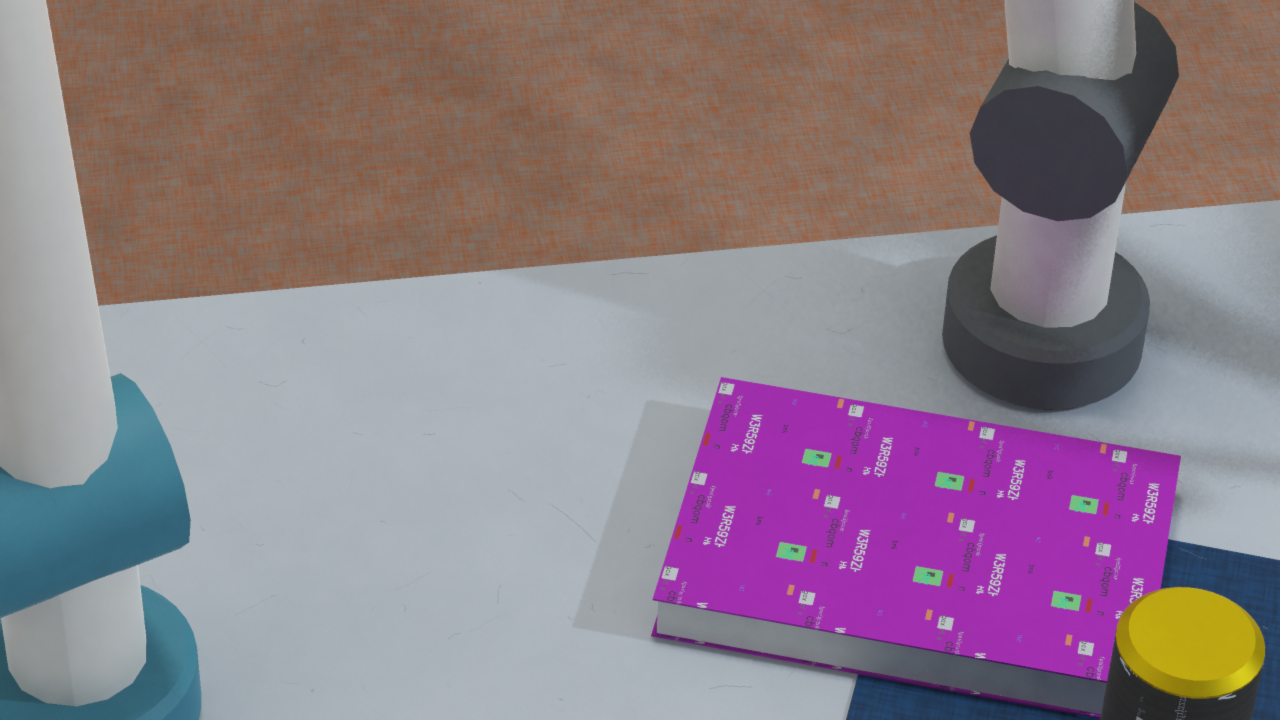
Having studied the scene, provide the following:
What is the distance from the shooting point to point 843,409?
1.451 meters

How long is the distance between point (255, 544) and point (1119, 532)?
1.176 ft

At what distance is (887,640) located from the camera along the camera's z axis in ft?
4.438

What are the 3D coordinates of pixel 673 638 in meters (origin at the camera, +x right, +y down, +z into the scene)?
(0.014, 0.113, 1.380)

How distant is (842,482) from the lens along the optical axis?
1.418 metres

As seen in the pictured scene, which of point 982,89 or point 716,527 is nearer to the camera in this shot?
point 716,527

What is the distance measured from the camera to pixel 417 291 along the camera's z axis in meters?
1.535

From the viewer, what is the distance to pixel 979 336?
1.475 m

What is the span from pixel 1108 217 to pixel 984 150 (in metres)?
0.068

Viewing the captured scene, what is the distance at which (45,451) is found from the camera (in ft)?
3.994

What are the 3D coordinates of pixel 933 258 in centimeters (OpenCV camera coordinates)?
(13.5, -4.7, 156.1)

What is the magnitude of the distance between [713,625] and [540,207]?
1.282 m

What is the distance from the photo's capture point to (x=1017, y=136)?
1.400m

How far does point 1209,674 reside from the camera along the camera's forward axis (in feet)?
3.914

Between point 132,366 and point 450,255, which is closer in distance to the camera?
point 132,366

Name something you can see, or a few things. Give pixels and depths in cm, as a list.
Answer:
- book (913, 545): 139.2 cm

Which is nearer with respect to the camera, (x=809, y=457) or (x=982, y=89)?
(x=809, y=457)

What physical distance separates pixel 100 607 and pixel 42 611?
0.021 meters
